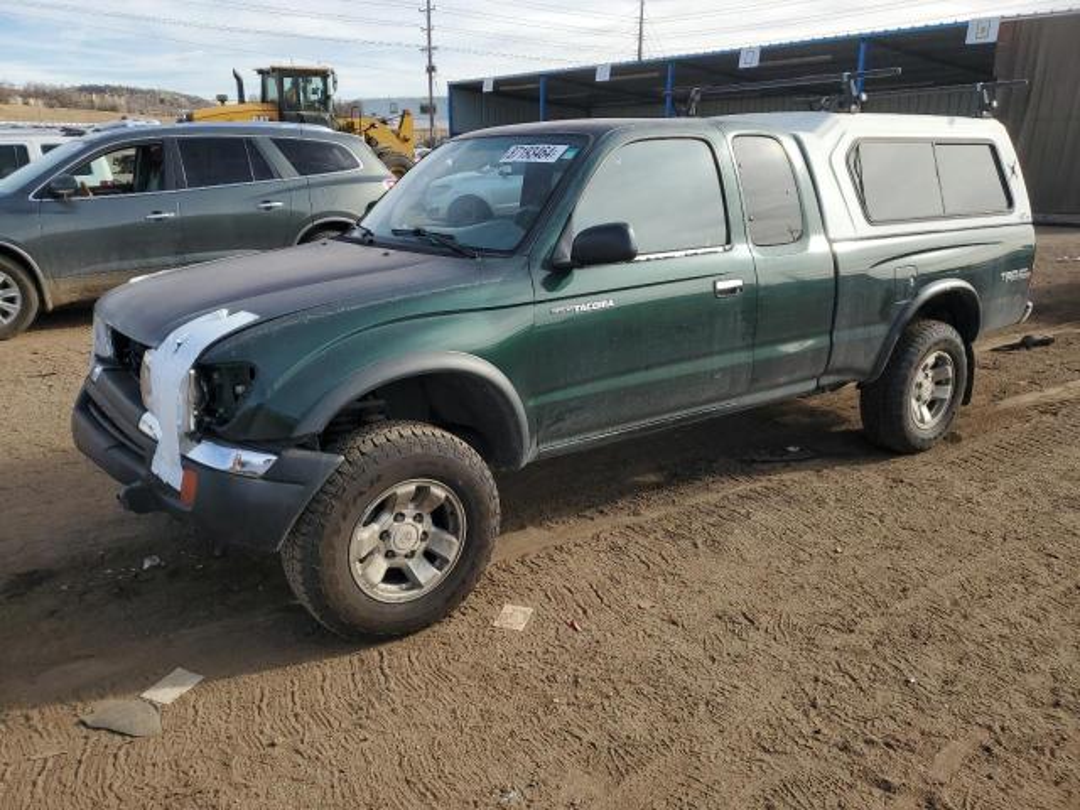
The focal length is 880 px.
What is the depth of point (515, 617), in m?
3.513
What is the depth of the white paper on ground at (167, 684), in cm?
305.5
